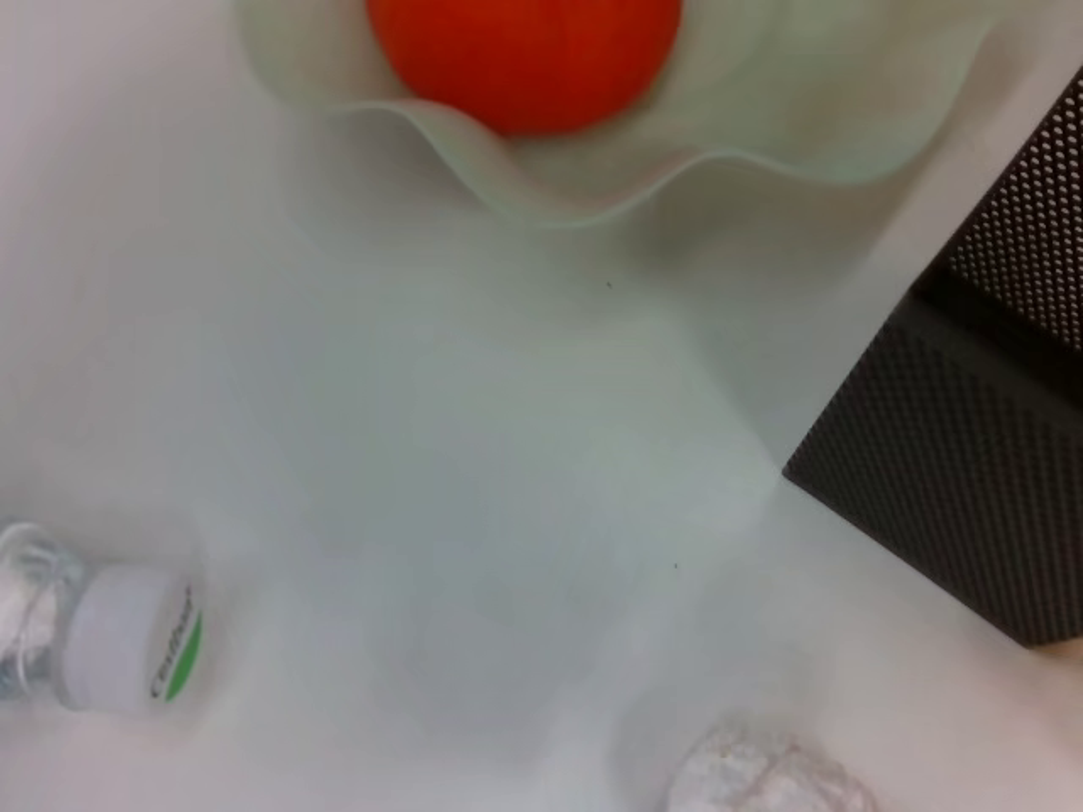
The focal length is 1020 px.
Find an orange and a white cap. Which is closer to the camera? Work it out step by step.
Orange: pixel (532, 66), depth ≈ 25.3 cm
White cap: pixel (129, 652), depth ≈ 21.5 cm
Compare the depths: 21.5 < 25.3
Closer to the camera: white cap
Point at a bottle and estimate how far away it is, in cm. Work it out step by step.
Pixel: (98, 635)
Opposite edges: (88, 709), (102, 563)
Apparent size = √((102 - 88)² + (709 - 563)²) = 147 px
Physical size ≈ 3.2 cm
Depth = focal length × physical size / apparent size = 1020 × 3.2 / 147 = 22.2 cm
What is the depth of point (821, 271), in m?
0.276
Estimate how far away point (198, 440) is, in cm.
26.9
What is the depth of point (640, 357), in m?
0.271
